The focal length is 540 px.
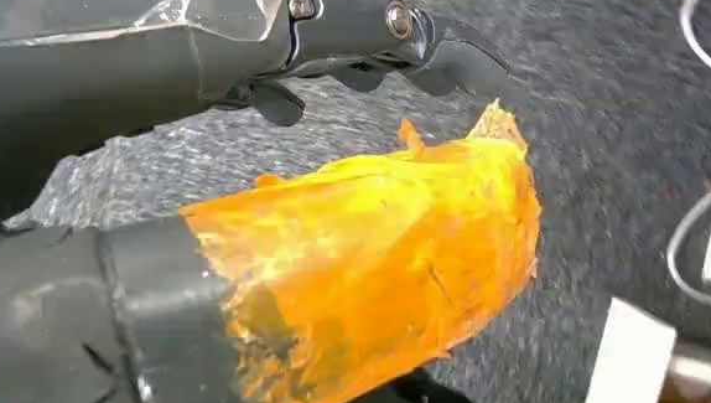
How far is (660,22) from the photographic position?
609 millimetres

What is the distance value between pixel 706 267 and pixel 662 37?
26.3cm

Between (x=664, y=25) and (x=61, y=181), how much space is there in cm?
80.5

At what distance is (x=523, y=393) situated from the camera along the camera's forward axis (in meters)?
0.626

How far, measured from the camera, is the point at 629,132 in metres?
0.607

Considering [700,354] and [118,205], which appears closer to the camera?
[700,354]

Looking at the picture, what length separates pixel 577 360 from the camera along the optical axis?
612 mm

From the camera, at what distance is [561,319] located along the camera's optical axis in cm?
61.5

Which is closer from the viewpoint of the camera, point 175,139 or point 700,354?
point 700,354

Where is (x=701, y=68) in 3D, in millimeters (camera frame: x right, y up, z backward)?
(388, 149, -597)

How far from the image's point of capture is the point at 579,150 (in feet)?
2.023

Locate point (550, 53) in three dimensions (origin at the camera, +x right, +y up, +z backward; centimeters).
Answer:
(22.8, 17.2, -63.0)

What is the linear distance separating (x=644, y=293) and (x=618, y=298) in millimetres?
29

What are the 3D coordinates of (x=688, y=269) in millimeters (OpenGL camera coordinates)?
(371, -76, -587)

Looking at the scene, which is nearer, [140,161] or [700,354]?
[700,354]

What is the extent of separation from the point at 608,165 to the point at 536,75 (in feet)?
0.438

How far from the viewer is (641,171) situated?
603mm

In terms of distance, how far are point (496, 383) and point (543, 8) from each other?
1.472 ft

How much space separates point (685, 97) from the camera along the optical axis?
598 mm

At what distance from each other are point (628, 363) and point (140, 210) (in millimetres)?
639

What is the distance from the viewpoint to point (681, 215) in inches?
23.28
